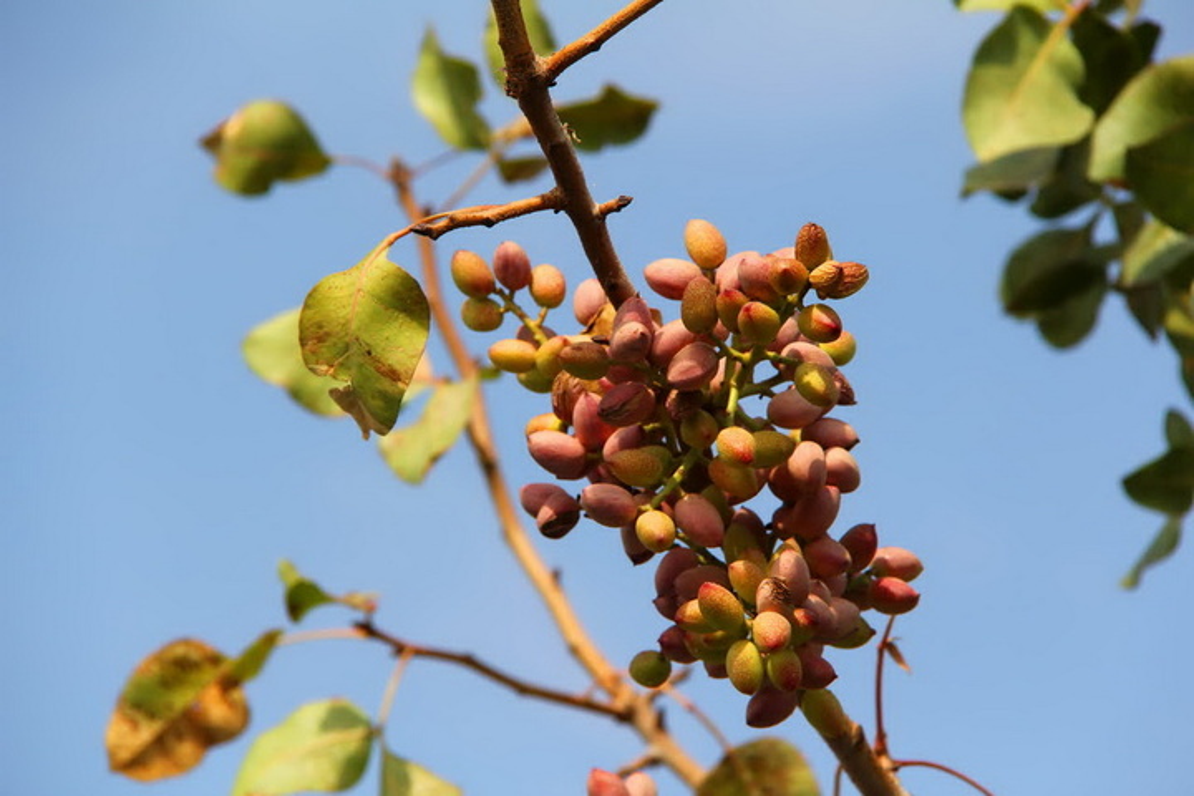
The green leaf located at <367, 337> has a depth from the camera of 24 inches.
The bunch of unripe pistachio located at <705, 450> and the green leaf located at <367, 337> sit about 4 inches from each other.
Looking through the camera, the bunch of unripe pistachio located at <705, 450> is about 24 inches away.
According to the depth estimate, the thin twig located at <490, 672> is 33 inches from the camera.
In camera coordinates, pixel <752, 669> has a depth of 23 inches.
